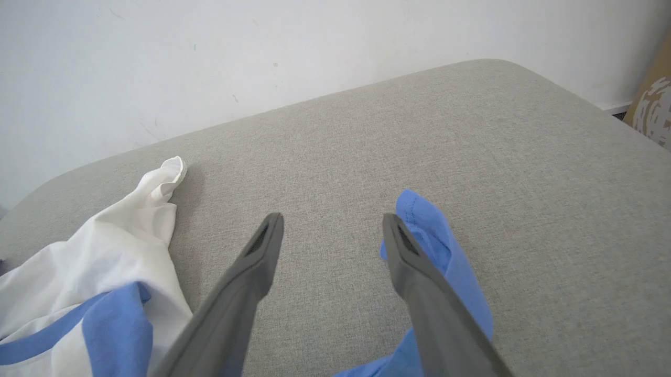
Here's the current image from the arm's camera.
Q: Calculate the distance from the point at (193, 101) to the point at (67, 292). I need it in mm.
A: 530 mm or so.
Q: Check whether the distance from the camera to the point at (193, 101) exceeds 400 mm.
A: yes
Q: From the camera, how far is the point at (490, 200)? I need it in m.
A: The camera is 0.230 m from the point at (490, 200).
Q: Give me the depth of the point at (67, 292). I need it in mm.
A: That's 218 mm.
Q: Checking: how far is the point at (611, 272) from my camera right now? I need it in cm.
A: Somewhere near 17.5 cm.
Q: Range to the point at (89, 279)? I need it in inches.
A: Close to 8.4 in.
